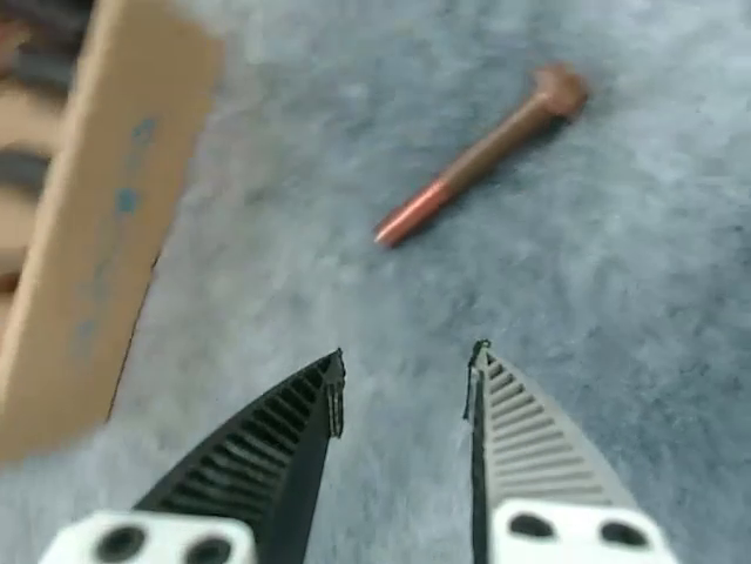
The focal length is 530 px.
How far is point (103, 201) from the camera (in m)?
0.164
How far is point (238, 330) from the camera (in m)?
0.196
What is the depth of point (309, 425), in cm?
10.4
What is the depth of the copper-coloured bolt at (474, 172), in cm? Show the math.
Real size ≈ 6.8 cm
Edges: (410, 234), (576, 74)
Size in pixels = √((576 − 410)² + (234 − 74)²) = 231 px
Depth = focal length × real size ÷ size in pixels = 530 × 6.8 ÷ 231 = 15.6 cm
